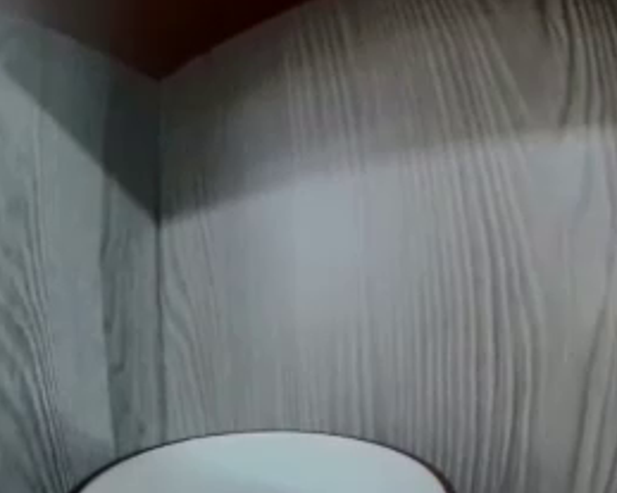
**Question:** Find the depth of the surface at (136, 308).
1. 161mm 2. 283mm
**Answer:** 1

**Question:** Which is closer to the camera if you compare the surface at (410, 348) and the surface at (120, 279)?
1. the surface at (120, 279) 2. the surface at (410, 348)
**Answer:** 2

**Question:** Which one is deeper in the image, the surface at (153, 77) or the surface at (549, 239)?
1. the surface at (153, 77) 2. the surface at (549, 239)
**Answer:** 1

